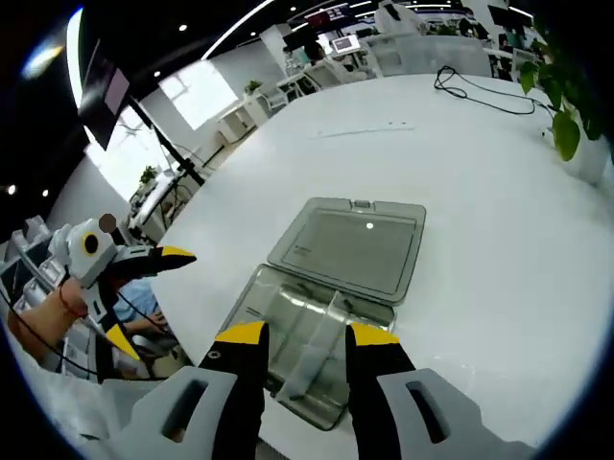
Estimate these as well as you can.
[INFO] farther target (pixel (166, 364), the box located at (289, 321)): pixel (166, 364)
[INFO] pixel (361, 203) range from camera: 240mm
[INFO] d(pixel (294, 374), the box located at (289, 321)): 86mm
